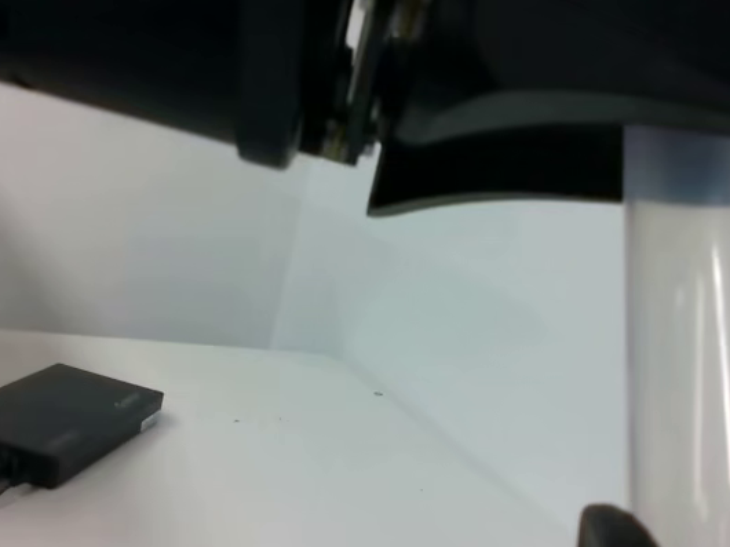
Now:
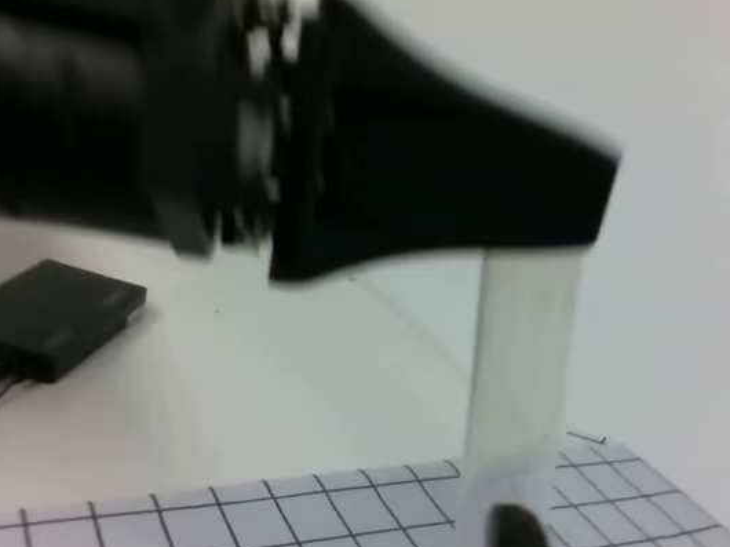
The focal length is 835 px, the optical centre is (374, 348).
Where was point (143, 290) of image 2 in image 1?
[160, 395]
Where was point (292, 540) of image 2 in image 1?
out of view
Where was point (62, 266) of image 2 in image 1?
[74, 370]
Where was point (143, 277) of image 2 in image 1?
[159, 385]
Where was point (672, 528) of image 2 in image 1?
out of view
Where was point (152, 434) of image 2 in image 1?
[162, 545]
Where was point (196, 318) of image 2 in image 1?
[214, 427]
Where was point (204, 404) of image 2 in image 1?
[222, 514]
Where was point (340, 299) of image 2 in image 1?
[369, 412]
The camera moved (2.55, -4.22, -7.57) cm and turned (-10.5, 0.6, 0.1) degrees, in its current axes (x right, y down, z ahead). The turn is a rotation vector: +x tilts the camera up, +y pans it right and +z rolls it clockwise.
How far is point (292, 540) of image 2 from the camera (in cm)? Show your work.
In image 1: out of view, so can't triangulate
Depth ~ 53.5 cm
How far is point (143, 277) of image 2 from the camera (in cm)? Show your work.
In image 1: (159, 385)
Lens distortion: small
With the camera's turn undone = (159, 385) rotated by (10.5, -0.6, -0.1) degrees = (148, 231)
Parallax in y = 231 - 277 = -46 px
Pixels from centre = 231 - 348 = -117 px
Depth = (focal length * move down - pixels from centre * move ahead) / parallax = (835 * (-4.22) - (-117) * (-7.57)) / (-46) = (-3523.7 - 885.69) / (-46) = -4409.39 / (-46) = 95.9 cm
